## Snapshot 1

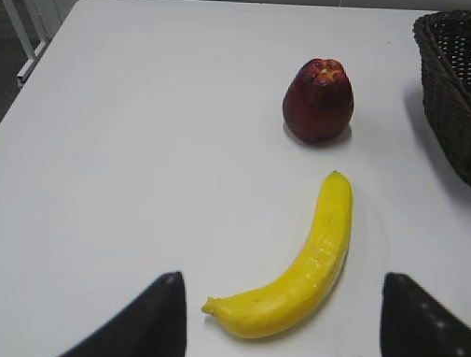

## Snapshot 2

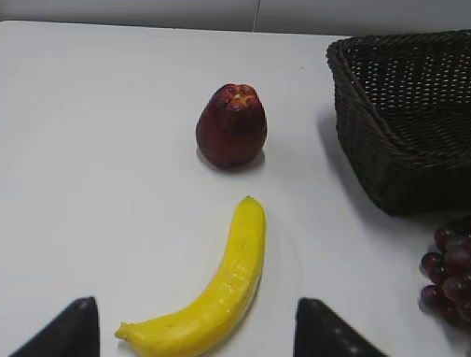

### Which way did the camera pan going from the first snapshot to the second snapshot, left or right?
right

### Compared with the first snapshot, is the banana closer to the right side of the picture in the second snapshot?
no

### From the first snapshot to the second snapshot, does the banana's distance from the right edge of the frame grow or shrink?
grow

